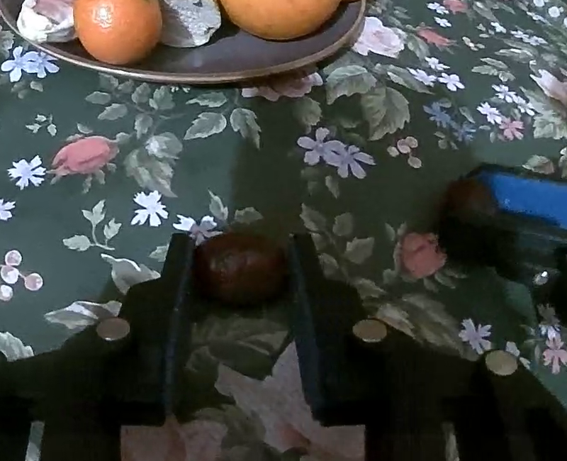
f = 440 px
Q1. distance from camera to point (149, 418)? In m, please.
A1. Depth: 0.069m.

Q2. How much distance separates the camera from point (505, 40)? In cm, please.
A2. Close to 24.2cm.

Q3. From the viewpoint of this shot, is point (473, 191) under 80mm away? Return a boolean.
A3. False

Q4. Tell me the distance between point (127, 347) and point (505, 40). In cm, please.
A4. approx 28.1cm

